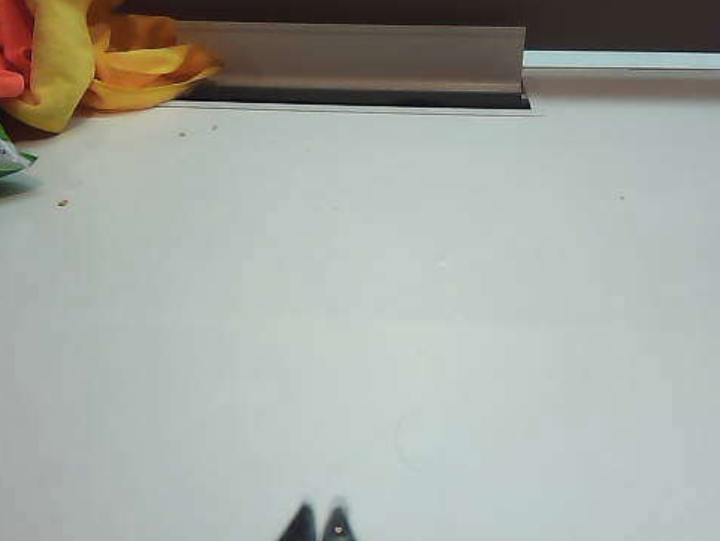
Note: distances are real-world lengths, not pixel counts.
A straight line from the spot at pixel (x=88, y=263) to the spot at pixel (x=424, y=196) would be 9.0 in long.
The Euclidean distance from the spot at pixel (x=711, y=350) to the spot at pixel (x=404, y=540) measures 7.6 in.
Seen from the camera, the spot at pixel (x=711, y=350) lies at a depth of 13.4 in.
The z-distance from the camera to the spot at pixel (x=88, y=263) is 16.7 in.
In camera coordinates, the spot at pixel (x=377, y=233) has a depth of 17.7 in.
Between the spot at pixel (x=424, y=196) and the spot at pixel (x=658, y=121), the more distant from the lens is the spot at pixel (x=658, y=121).
